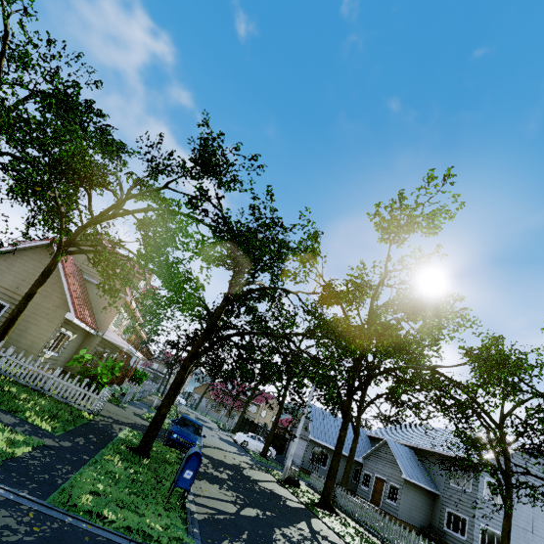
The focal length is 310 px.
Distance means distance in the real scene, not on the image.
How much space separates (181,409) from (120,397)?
25.6m

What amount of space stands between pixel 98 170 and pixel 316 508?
20868 mm

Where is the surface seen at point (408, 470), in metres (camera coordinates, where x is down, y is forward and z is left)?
(16.46, 26.12, -11.31)

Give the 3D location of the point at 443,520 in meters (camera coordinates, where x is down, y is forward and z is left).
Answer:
(18.98, 24.10, -13.11)

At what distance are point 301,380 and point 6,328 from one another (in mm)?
13074

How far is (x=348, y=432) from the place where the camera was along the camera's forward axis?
35.3 metres

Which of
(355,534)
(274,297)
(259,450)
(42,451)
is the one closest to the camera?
(42,451)

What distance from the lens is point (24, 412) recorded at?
9246 millimetres

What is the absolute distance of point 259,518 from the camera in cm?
1033

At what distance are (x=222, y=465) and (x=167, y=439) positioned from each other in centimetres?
450

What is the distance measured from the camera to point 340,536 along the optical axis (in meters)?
12.9

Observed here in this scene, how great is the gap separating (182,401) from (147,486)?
2369 inches

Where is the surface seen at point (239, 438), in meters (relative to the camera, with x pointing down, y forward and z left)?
(17.55, 32.85, 3.46)

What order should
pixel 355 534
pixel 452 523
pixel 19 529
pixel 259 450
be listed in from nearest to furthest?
1. pixel 19 529
2. pixel 355 534
3. pixel 452 523
4. pixel 259 450

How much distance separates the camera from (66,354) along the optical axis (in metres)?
19.5

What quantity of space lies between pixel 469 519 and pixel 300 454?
50.0 feet

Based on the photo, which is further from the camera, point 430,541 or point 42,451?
point 430,541

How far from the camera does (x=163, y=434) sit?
17.3 meters

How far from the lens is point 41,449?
24.4 ft

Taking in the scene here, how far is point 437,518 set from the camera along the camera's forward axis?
968 inches

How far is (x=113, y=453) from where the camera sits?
31.7 ft

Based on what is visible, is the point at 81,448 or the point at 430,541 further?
the point at 430,541

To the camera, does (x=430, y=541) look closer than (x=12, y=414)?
No
